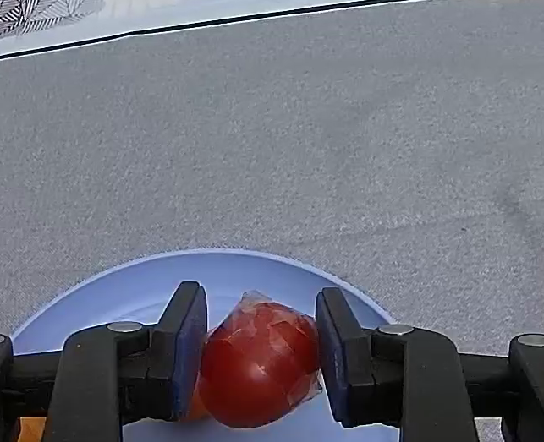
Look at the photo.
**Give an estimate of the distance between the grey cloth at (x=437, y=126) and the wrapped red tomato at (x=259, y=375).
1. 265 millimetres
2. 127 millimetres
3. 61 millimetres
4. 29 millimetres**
1

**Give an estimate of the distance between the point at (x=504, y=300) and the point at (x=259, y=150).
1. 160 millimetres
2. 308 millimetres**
1

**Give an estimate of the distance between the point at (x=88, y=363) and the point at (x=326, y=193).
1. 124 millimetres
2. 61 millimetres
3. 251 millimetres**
3

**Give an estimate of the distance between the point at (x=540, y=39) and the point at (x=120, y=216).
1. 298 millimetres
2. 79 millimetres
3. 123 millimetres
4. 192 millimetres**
1

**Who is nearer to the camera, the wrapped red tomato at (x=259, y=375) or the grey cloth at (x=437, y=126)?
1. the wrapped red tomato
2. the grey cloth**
1

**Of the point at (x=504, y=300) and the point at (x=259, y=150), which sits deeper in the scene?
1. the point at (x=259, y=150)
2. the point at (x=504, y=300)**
1

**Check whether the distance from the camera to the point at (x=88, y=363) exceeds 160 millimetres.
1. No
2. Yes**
1

